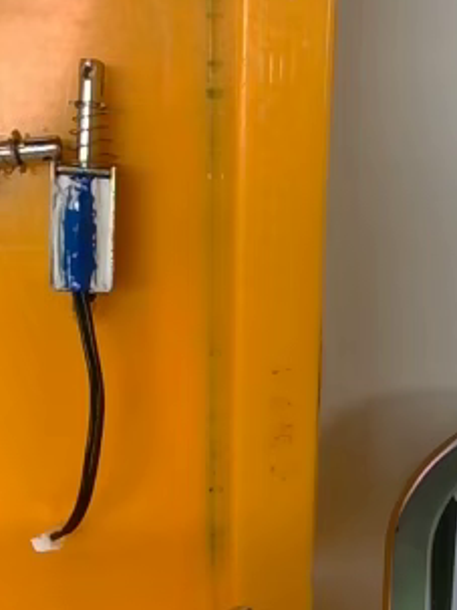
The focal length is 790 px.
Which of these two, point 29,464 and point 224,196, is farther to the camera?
point 29,464

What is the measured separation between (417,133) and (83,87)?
0.270 feet

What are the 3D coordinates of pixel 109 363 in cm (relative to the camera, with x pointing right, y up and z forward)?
(-3.2, -1.6, 21.4)

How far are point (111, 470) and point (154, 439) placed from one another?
0.015 m

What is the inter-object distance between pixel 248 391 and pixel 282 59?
5.8cm

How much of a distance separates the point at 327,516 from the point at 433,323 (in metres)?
0.064

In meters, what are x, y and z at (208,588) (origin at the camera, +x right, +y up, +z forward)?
(-0.006, -0.085, 0.228)

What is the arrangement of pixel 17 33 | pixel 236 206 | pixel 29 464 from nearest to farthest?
pixel 236 206
pixel 17 33
pixel 29 464

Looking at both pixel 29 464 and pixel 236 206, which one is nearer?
pixel 236 206

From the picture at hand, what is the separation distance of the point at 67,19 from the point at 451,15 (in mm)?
92

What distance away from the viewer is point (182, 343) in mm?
213

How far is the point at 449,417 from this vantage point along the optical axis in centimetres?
22.0

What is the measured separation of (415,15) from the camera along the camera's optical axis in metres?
0.200

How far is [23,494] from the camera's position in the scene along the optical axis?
22.1 centimetres

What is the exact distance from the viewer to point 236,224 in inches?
5.59

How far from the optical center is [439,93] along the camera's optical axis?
20.3 centimetres

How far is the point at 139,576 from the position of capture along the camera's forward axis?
227 mm

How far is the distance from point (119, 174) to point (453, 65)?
0.087 meters

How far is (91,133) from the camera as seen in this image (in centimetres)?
19.4

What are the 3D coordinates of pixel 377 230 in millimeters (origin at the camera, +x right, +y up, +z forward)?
(39, 19, 210)

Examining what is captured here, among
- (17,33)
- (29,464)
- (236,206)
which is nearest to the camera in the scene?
(236,206)

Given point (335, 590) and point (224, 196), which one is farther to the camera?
point (335, 590)

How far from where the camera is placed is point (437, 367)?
0.217 meters
